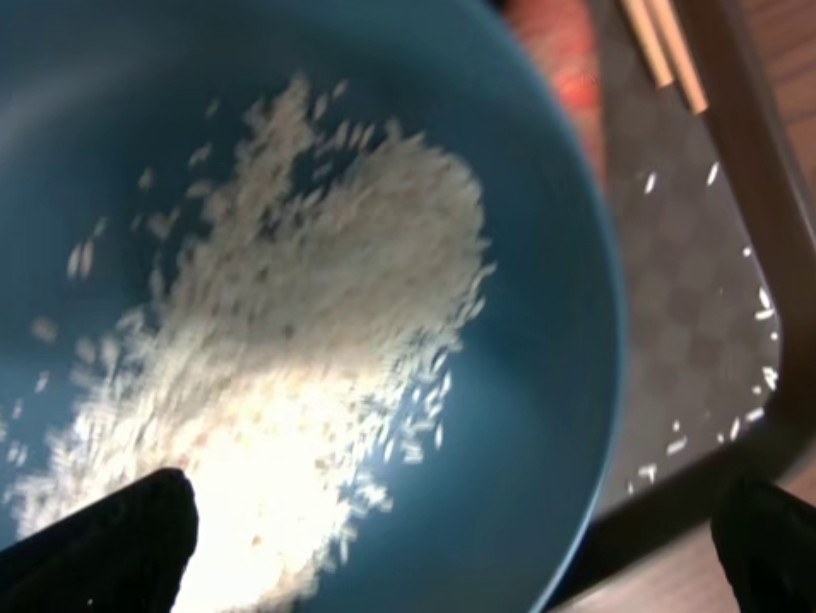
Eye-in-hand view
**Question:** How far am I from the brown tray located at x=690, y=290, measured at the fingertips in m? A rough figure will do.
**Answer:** 0.12

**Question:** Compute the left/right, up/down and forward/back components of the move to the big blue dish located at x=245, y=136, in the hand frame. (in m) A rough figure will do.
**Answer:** 0.06 left, 0.05 up, 0.08 forward

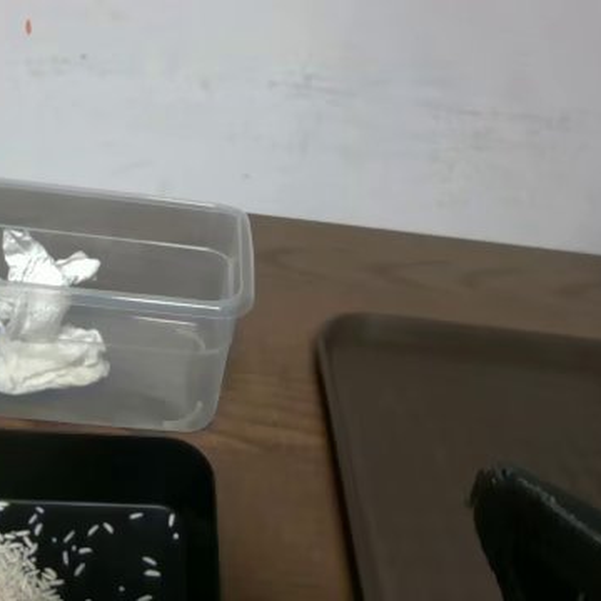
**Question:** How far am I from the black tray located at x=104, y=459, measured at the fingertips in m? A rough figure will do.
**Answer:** 0.19

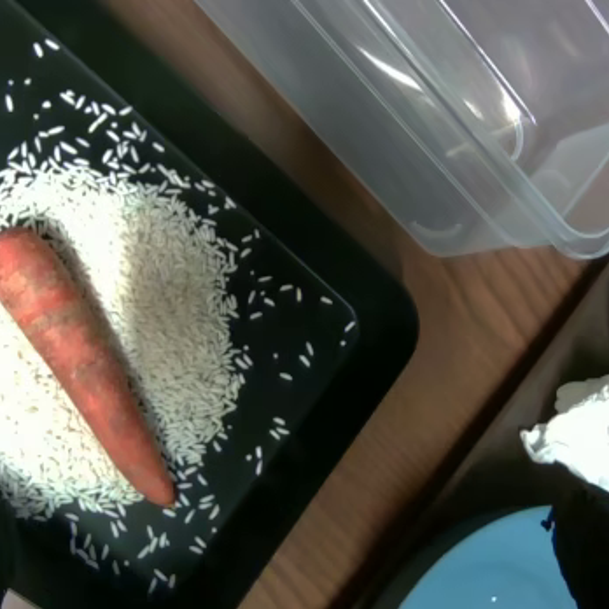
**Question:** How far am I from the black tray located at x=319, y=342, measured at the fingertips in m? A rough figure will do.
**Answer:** 0.19

